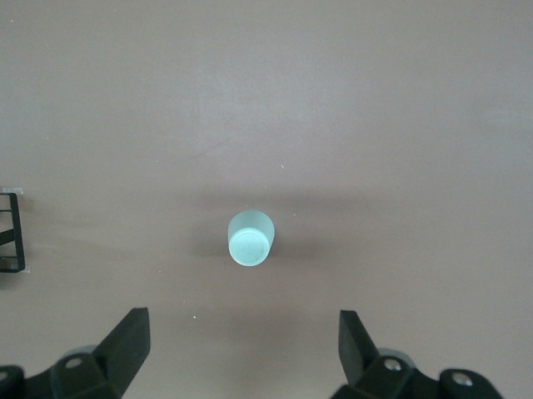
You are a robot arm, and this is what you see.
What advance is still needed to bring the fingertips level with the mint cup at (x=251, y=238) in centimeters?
27.6 cm
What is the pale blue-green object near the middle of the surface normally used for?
Holding drinks.
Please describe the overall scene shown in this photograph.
The photograph looks down on a plain, greyish-beige surface with a pale blue-green cup near the centre. Two black gripper fingers extend into view from the bottom corners. Part of a black, frame-like object is visible at the left edge.
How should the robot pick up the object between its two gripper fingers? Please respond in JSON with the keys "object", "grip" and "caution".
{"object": "pale blue-green cup", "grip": "close the fingers evenly on opposite sides of the cup", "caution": "use gentle force to avoid crushing or tipping it"}
